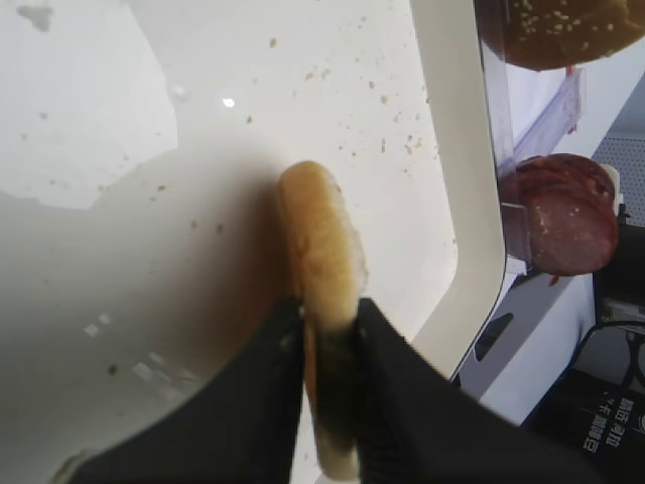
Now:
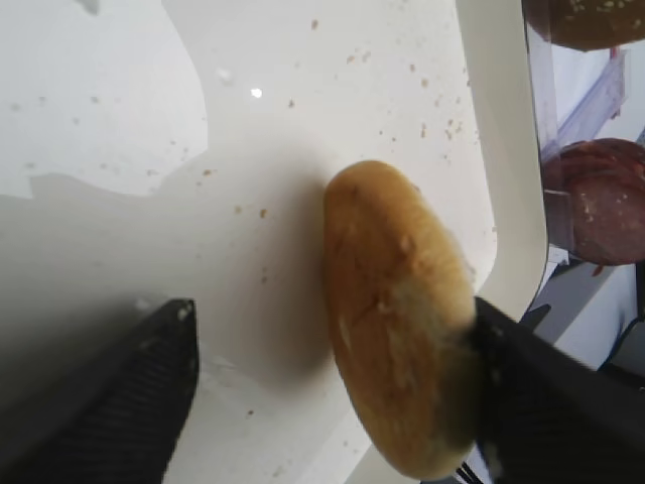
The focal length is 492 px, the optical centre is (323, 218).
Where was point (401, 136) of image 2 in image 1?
[361, 151]
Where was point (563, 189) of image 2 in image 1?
[520, 202]
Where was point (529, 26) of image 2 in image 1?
[484, 45]
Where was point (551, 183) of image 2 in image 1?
[508, 196]
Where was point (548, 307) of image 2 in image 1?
[511, 315]
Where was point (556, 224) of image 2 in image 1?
[514, 236]
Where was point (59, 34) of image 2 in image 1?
[7, 50]
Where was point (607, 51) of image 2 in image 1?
[562, 70]
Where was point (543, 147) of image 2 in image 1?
[500, 163]
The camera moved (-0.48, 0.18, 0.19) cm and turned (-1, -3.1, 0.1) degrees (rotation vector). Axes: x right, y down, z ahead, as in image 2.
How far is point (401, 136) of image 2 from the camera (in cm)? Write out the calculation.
In image 1: (361, 151)
Lens distortion: small
Without the rotation = (361, 151) rotated by (1, 3.1, -0.1) degrees = (388, 142)
Disparity in x = 388 - 401 = -13 px
Pixels from centre = 388 - 323 = 65 px
Depth = (focal length * move right - pixels from centre * move ahead) / disparity = (492 * (-0.48) - 65 * 0.19) / (-13) = (-236.16 - 12.35) / (-13) = -248.51 / (-13) = 19.1 cm
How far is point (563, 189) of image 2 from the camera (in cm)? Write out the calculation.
In image 1: (520, 202)
Lens distortion: small
Without the rotation = (520, 202) rotated by (1, 3.1, -0.1) degrees = (552, 193)
Disparity in x = 552 - 563 = -11 px
Pixels from centre = 552 - 323 = 229 px
Depth = (focal length * move right - pixels from centre * move ahead) / disparity = (492 * (-0.48) - 229 * 0.19) / (-11) = (-236.16 - 43.51) / (-11) = -279.67 / (-11) = 25.4 cm
